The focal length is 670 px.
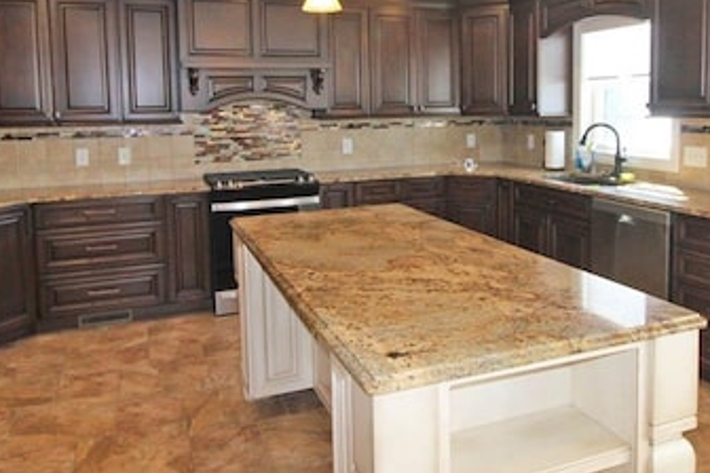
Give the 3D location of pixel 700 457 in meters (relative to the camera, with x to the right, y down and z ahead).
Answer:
(1.38, 0.87, 2.71)

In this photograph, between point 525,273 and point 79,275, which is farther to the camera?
point 79,275

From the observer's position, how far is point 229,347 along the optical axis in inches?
163

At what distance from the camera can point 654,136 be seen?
13.8ft

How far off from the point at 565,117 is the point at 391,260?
3276mm

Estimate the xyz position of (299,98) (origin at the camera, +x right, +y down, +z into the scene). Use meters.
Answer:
(-0.41, -1.05, 4.99)

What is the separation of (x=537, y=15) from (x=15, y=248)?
3903 mm

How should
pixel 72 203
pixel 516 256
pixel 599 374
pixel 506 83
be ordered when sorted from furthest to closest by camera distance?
pixel 506 83 → pixel 72 203 → pixel 516 256 → pixel 599 374

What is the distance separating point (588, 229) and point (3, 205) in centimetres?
350

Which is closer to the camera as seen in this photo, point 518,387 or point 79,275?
point 518,387

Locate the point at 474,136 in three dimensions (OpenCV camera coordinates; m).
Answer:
(1.07, -0.90, 5.86)

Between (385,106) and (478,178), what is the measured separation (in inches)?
36.8

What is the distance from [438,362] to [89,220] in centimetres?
359

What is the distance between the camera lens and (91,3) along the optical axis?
178 inches

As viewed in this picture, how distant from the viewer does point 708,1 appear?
3342 millimetres

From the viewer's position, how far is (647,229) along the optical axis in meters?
3.51

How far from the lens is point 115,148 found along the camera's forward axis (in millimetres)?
4949

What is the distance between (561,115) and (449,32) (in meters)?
1.15

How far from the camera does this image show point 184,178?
16.7 feet

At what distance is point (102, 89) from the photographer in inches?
183

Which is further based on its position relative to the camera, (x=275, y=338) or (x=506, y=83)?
(x=506, y=83)

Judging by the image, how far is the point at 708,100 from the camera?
11.2 feet

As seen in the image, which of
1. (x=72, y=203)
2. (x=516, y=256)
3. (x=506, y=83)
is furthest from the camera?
(x=506, y=83)
